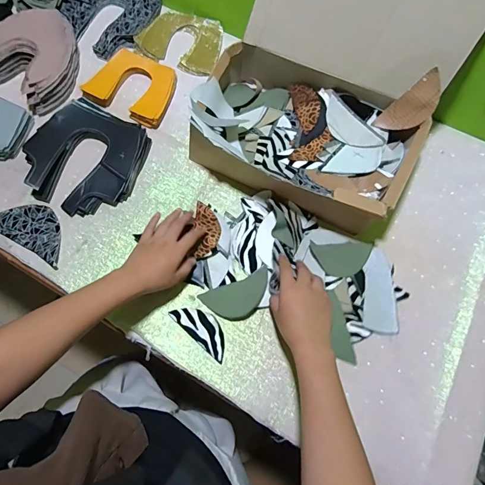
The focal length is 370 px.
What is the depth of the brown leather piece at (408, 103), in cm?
56.9
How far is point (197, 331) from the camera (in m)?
0.544
